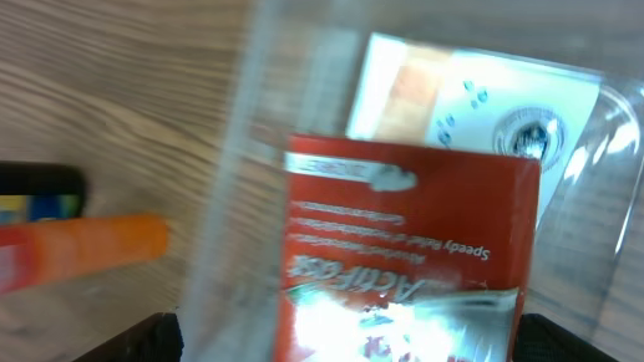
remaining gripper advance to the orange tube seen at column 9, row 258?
Around 0.058 metres.
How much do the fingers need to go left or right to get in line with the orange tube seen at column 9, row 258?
Left by 0.130 metres.
